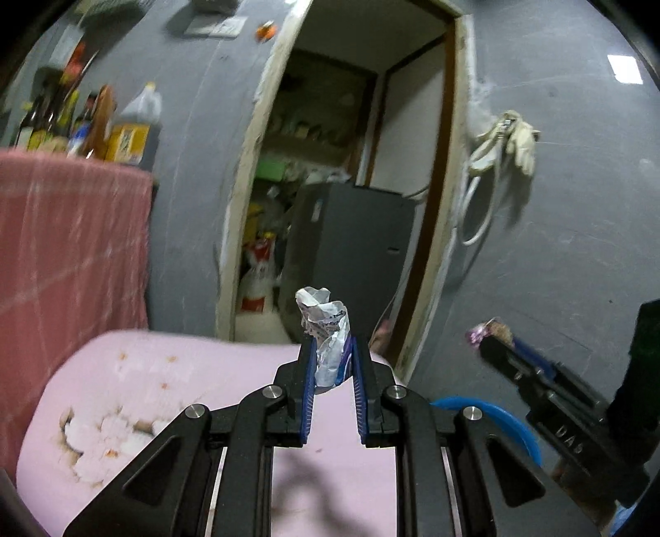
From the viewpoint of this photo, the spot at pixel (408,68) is 131.8 centimetres away.
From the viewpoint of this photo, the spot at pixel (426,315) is 93.7 centimetres away.
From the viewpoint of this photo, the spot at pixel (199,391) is 23.4 centimetres away.
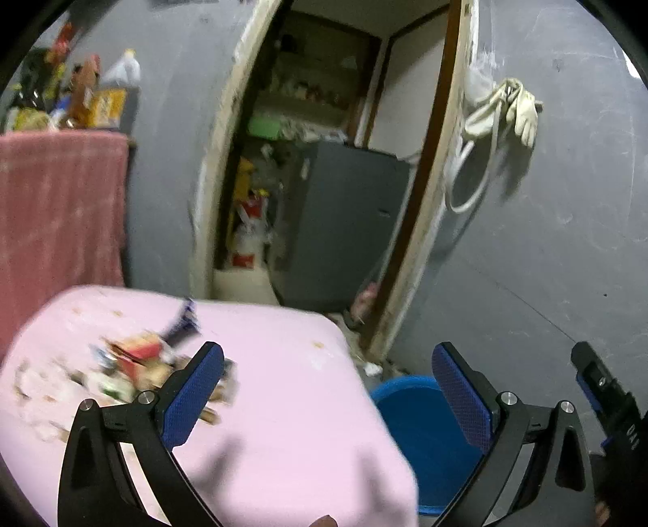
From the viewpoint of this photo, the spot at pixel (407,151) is 118.9 centimetres away.
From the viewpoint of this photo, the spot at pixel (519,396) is 48.8 centimetres away.
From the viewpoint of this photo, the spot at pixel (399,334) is 101.0 centimetres away.
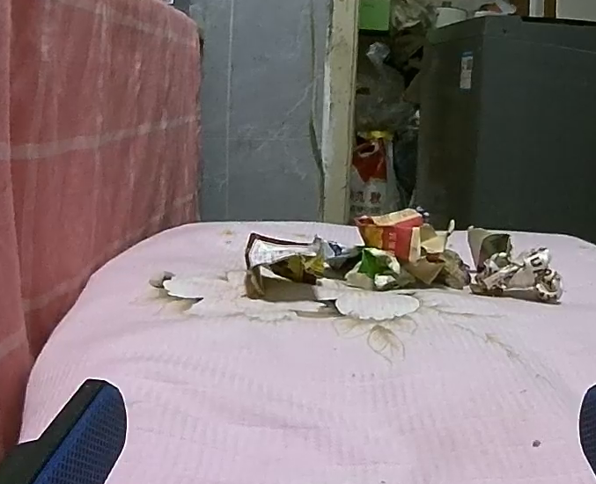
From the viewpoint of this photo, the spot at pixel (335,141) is 89.0 centimetres away.
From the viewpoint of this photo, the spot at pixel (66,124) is 36.2 centimetres away.
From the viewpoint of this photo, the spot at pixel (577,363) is 25.3 centimetres away.
